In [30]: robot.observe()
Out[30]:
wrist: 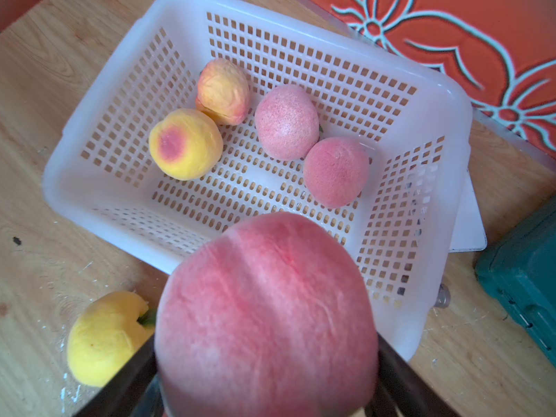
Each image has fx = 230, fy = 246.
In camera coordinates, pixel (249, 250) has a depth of 3.0 inches.
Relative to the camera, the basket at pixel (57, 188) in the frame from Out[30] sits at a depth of 7.8 inches.
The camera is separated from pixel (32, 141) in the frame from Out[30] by 12.5 inches.
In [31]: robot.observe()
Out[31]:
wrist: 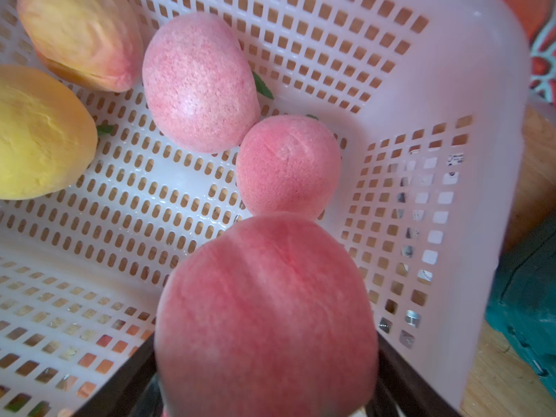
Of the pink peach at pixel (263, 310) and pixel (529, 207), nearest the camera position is the pink peach at pixel (263, 310).
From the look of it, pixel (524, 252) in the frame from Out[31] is 8.4 inches from the camera.
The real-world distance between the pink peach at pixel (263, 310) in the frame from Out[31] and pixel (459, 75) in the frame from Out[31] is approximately 6.4 inches.
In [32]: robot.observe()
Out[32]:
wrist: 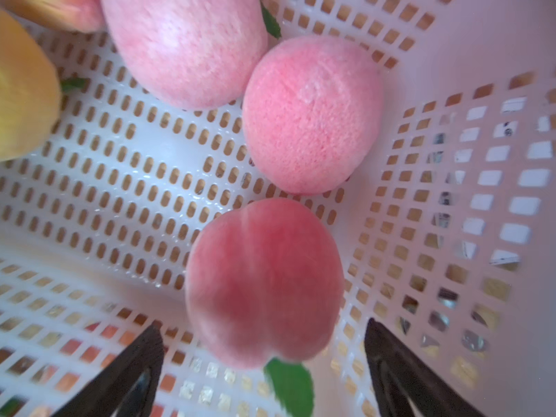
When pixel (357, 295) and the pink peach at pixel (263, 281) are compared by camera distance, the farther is pixel (357, 295).
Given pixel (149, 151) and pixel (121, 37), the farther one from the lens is pixel (149, 151).
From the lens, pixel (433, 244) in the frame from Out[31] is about 5.0 inches away.
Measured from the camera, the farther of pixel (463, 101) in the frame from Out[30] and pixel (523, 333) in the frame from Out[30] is pixel (523, 333) in the frame from Out[30].
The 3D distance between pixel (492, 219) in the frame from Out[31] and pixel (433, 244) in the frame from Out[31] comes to 1.1 inches.
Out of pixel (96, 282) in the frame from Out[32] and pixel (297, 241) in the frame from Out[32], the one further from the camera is pixel (96, 282) in the frame from Out[32].
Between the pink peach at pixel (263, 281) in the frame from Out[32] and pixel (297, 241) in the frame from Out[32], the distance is 0.8 inches.
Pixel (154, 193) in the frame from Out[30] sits 12.0 inches from the camera.
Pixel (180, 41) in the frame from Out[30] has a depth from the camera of 11.1 inches.
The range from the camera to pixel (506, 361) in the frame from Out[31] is 9.1 inches.
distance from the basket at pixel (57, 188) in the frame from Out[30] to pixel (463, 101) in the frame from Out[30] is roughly 15.2 inches
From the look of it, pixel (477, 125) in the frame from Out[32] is 4.4 inches from the camera.
